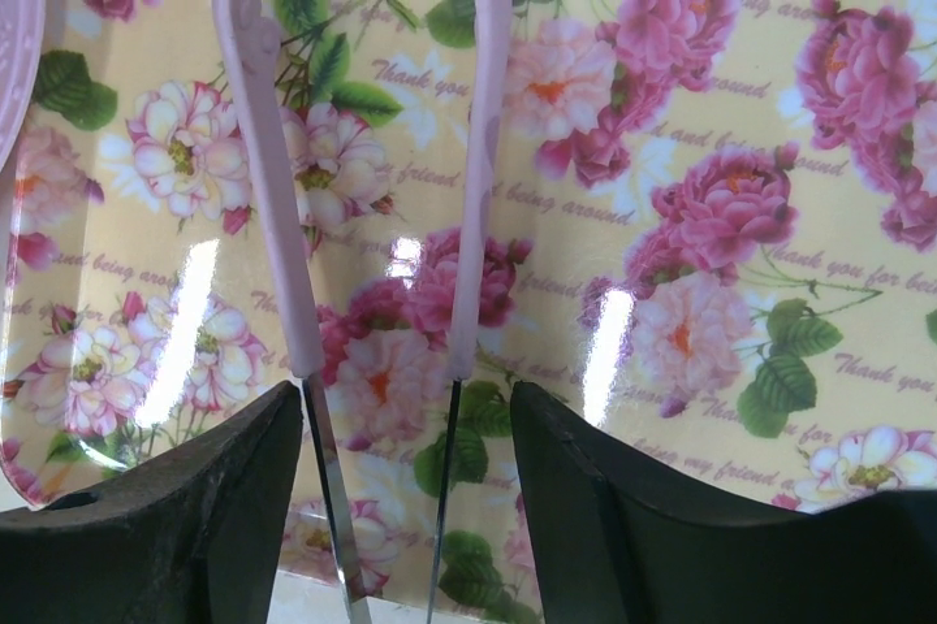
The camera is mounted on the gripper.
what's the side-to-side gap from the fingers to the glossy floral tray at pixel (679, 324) 2.8 in right.
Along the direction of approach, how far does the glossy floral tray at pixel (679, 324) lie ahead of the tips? The glossy floral tray at pixel (679, 324): 0.5 in.
